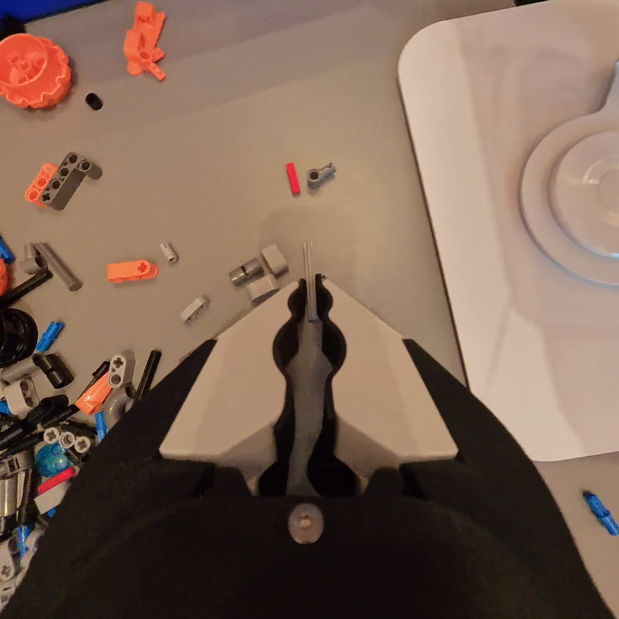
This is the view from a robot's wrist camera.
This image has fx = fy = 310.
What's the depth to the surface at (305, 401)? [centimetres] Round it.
about 15 centimetres
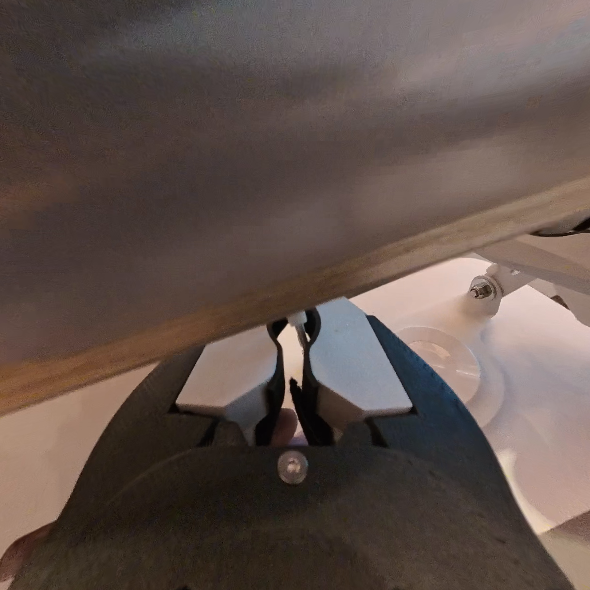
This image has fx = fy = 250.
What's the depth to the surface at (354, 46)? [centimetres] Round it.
about 2 centimetres
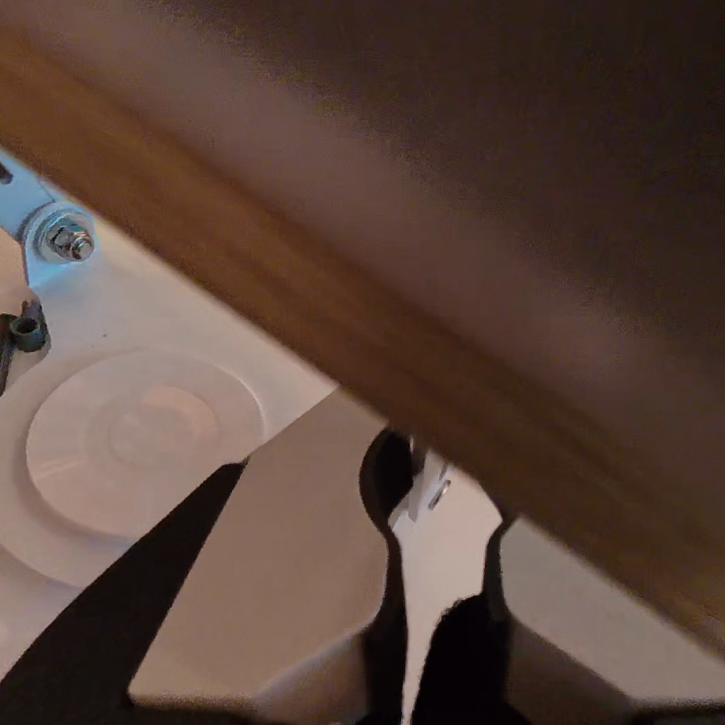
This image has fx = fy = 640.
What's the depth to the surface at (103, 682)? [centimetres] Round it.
about 7 centimetres
